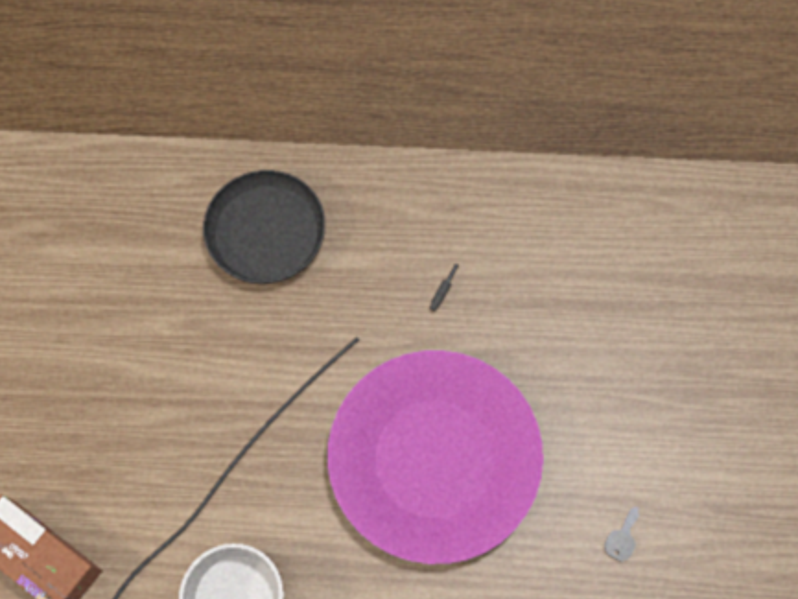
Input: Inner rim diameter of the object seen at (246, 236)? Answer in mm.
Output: 100
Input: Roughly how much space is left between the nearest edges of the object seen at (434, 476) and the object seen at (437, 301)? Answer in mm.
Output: 43
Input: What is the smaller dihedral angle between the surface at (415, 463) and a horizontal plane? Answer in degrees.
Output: 0
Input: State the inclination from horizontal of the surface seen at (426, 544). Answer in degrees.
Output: 32
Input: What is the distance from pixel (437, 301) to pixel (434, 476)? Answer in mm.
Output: 144
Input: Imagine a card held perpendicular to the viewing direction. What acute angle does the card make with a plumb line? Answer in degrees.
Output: 70
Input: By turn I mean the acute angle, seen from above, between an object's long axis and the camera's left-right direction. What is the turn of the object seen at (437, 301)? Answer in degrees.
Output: 62
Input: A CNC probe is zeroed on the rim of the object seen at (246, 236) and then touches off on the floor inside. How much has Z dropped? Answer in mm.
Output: 16
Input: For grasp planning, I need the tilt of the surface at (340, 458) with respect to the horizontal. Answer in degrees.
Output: 30
